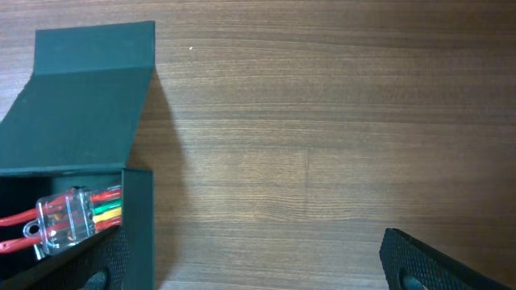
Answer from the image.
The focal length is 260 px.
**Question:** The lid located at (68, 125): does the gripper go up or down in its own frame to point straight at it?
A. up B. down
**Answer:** B

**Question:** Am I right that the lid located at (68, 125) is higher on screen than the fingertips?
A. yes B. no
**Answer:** A

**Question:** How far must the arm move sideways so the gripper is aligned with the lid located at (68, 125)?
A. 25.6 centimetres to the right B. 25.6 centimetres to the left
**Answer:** B

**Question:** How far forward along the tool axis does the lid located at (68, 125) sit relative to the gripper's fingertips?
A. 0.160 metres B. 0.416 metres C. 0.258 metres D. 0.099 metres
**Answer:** C

